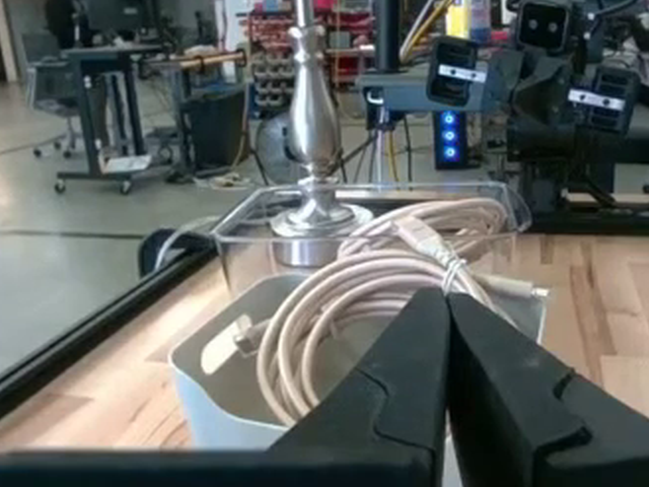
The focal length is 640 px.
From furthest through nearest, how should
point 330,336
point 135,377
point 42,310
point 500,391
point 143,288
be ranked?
point 42,310
point 143,288
point 135,377
point 330,336
point 500,391

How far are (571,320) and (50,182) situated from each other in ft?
17.981

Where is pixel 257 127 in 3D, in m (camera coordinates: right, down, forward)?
(-0.521, -0.930, 5.125)

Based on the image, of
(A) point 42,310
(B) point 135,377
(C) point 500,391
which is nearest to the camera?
(C) point 500,391

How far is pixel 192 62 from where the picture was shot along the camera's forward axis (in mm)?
4951

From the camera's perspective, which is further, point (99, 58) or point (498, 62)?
point (99, 58)

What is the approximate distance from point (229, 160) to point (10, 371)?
482.7 cm

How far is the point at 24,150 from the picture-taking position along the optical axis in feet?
20.574

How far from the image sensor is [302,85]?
2.222 feet

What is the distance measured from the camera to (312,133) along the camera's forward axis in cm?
69.0

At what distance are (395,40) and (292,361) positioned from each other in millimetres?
1029

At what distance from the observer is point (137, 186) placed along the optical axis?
5.125 meters

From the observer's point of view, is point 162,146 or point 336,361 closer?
point 336,361

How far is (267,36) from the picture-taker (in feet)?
15.768

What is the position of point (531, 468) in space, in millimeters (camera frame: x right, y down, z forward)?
(20, 21, 60)

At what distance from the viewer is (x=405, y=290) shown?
1.290 ft

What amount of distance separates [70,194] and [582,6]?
16.508ft

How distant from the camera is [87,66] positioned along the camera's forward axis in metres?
4.958

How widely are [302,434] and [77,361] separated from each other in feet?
1.708

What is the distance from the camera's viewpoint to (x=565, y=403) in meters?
0.066

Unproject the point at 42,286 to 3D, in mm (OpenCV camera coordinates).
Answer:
(-1410, 213, 3381)

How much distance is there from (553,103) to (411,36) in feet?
2.912

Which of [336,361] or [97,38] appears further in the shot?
[97,38]
